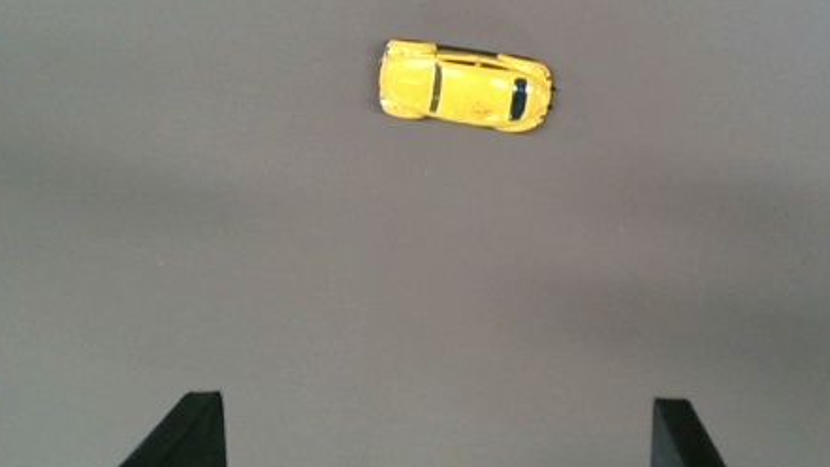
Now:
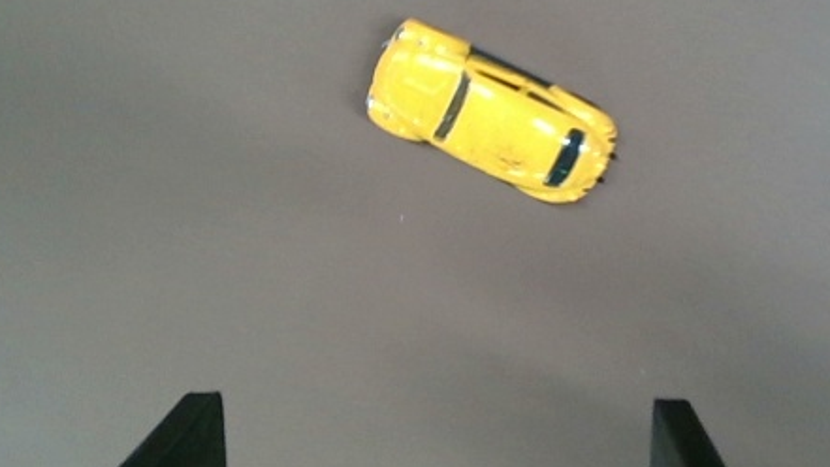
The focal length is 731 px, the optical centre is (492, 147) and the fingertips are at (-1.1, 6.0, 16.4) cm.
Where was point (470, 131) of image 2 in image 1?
[451, 100]
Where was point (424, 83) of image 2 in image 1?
[413, 79]
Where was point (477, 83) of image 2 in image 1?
[446, 68]
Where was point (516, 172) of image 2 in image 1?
[491, 117]
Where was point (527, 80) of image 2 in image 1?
[479, 55]
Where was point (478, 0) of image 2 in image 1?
[432, 13]
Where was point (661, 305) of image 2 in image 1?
[617, 183]
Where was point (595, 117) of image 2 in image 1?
[531, 67]
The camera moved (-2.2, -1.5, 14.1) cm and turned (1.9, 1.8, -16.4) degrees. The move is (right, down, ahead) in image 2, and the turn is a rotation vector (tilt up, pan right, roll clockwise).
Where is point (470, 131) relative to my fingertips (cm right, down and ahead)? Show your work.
In image 1: (451, 100)
Lens distortion: small
Without the rotation = (451, 100) rotated by (-1.9, -1.8, 16.4) degrees = (440, 111)
Shift in x = 440 - 470 = -30 px
Pixels from centre = 440 - 492 = -52 px
Depth = (focal length × move right - pixels from centre × move ahead) / shift = (731 × (-2.2) - (-52) × 14.1) / (-30) = (-1608.2 - (-733.2)) / (-30) = -875 / (-30) = 29.2 cm
Right of the camera = (x - centre x) × depth / focal length = (470 - 492) × 29.2 / 731 = -0.9 cm
Down from the camera = (y - centre y) × depth / focal length = (131 - 147) × 29.2 / 731 = -0.6 cm
From the fingertips = (right, down, depth) - fingertips = (-0.9, -0.6, 29.2) - (-1.1, 6.0, 16.4) = (0.2, -6.6, 12.8) cm
Would closing now pinch that exact spot? no
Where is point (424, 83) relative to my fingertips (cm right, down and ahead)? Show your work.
In image 1: (413, 79)
Lens distortion: small
Without the rotation = (413, 79) rotated by (-1.9, -1.8, 16.4) degrees = (409, 80)
Shift in x = 409 - 424 = -15 px
Pixels from centre = 409 - 492 = -83 px
Depth = (focal length × move right - pixels from centre × move ahead) / shift = (731 × (-2.2) - (-83) × 14.1) / (-15) = (-1608.2 - (-1170.3)) / (-15) = -437.9 / (-15) = 29.2 cm
Right of the camera = (x - centre x) × depth / focal length = (424 - 492) × 29.2 / 731 = -2.7 cm
Down from the camera = (y - centre y) × depth / focal length = (83 - 147) × 29.2 / 731 = -2.6 cm
From the fingertips = (right, down, depth) - fingertips = (-2.7, -2.6, 29.2) - (-1.1, 6.0, 16.4) = (-1.6, -8.6, 12.8) cm
Would closing now pinch that exact spot? no
